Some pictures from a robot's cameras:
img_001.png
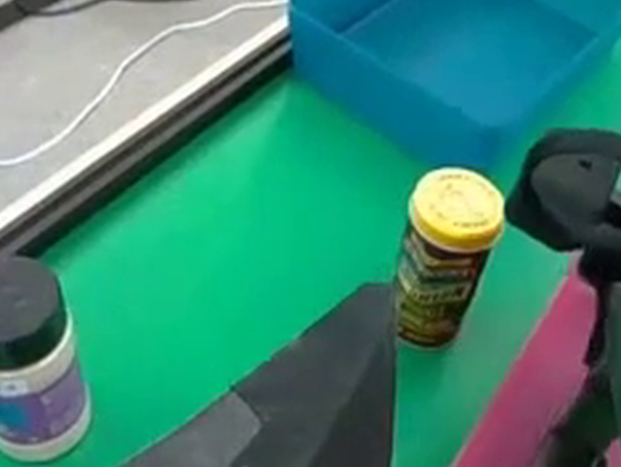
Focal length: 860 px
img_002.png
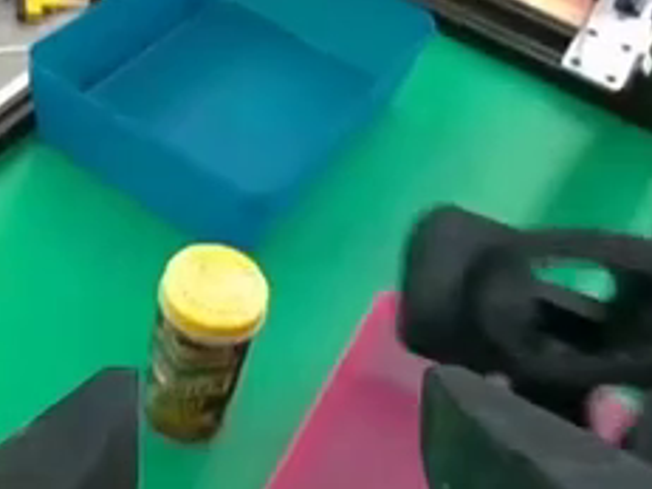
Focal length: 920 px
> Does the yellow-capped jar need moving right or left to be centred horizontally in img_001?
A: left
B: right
A
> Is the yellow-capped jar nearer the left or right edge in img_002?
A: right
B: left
B
